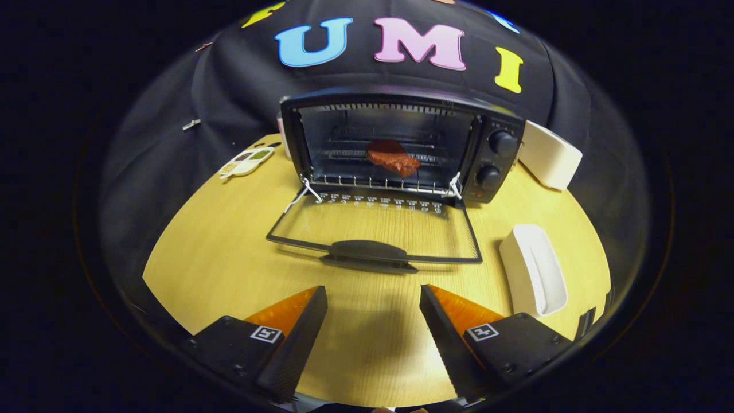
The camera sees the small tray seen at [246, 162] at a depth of 43.0 centimetres.
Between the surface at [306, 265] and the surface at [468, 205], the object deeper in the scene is the surface at [468, 205].
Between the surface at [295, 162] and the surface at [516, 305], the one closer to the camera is the surface at [516, 305].
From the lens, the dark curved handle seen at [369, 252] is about 19.7 centimetres away.
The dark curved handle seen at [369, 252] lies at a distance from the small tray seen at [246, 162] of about 47.5 centimetres.
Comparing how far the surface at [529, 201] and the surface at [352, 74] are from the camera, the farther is the surface at [352, 74].
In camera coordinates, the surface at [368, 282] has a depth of 21.7 centimetres.
